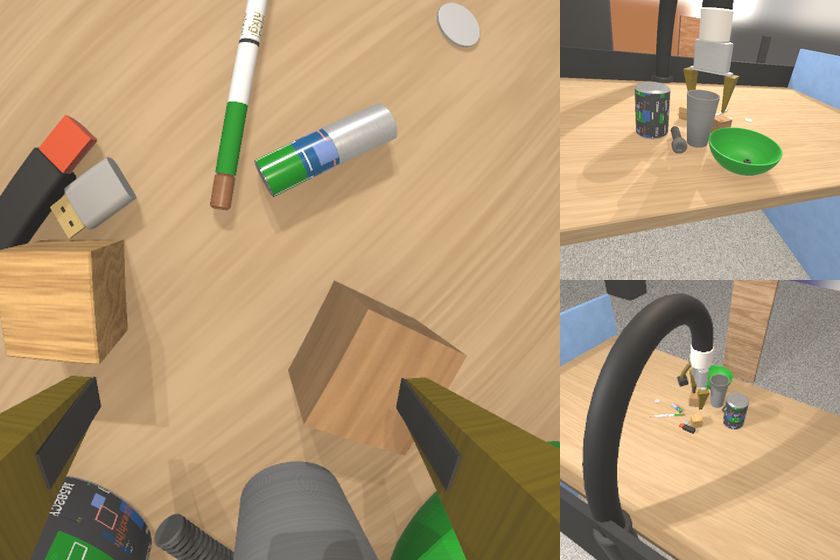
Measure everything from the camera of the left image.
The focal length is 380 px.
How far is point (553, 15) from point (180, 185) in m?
0.206

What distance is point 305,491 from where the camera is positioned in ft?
0.448

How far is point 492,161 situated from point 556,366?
116 mm

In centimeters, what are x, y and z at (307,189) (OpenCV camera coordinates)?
(1.0, -3.3, 13.6)

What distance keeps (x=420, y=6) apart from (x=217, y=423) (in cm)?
19.6

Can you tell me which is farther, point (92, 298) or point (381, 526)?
point (381, 526)

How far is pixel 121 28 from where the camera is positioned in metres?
0.116

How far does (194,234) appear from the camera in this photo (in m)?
0.135

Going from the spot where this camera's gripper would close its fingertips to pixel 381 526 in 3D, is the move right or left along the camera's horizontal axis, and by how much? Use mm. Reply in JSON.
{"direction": "right", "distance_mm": 66}

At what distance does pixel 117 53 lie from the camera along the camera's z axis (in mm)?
118

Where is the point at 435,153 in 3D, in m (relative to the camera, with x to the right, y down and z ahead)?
(0.062, -0.050, 0.139)

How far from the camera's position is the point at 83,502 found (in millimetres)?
134

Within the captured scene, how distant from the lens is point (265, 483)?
0.147 m

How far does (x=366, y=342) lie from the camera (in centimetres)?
10.7

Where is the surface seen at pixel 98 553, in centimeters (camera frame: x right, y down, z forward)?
(-7.1, 11.1, 11.4)

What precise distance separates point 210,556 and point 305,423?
3.87 inches

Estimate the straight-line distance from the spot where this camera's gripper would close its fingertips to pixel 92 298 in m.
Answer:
0.053

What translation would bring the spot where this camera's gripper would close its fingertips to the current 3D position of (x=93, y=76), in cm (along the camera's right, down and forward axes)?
(-6.1, -10.7, 2.5)

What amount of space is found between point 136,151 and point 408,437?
0.449ft

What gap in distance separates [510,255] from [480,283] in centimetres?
2.0

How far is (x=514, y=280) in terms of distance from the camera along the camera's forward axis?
15.4cm

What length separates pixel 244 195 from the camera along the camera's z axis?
0.134 meters
